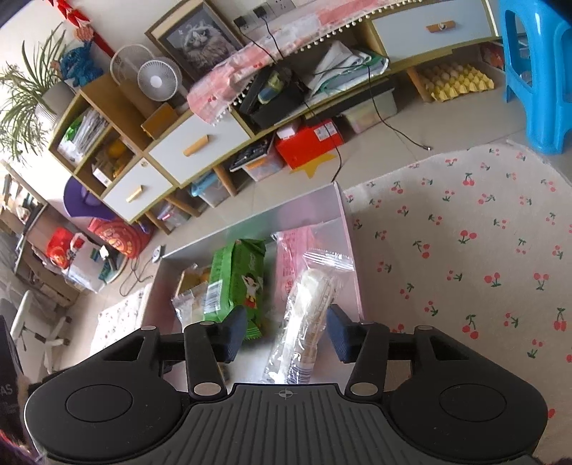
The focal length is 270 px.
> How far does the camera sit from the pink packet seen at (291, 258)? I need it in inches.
9.3 inches
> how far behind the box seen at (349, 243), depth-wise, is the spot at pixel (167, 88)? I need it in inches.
24.0 inches
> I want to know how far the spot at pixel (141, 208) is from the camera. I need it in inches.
43.1 inches
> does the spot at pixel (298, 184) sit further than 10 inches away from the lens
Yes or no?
Yes
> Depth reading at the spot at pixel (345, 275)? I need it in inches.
7.2 inches
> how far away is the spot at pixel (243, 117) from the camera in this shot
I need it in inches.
32.7 inches
